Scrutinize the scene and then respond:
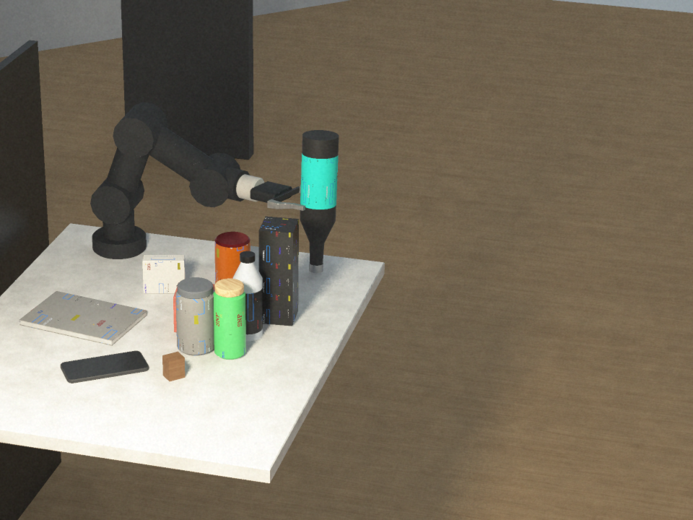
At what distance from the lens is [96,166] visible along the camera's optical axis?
6.171 m

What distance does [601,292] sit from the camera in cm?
538.0

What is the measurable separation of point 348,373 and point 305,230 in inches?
41.90

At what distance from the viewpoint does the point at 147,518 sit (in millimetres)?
4275

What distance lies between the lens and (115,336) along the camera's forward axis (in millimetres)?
3680

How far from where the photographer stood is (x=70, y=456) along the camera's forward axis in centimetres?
451.7

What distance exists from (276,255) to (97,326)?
1.267 feet

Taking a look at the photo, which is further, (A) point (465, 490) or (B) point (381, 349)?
(B) point (381, 349)

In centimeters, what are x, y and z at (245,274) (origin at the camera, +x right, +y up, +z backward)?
(-19.9, -2.9, -364.3)

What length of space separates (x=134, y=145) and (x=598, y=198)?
8.003 ft

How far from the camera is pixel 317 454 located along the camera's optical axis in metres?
4.544

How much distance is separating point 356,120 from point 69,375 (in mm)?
3182

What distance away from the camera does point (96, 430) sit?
337.5 cm

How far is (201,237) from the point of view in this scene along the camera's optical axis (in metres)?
5.679

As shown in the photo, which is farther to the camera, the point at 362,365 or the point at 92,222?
the point at 92,222

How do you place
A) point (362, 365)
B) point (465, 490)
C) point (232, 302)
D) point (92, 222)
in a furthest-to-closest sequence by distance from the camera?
point (92, 222)
point (362, 365)
point (465, 490)
point (232, 302)

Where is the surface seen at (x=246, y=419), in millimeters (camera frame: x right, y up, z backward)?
(-184, -293, -3420)
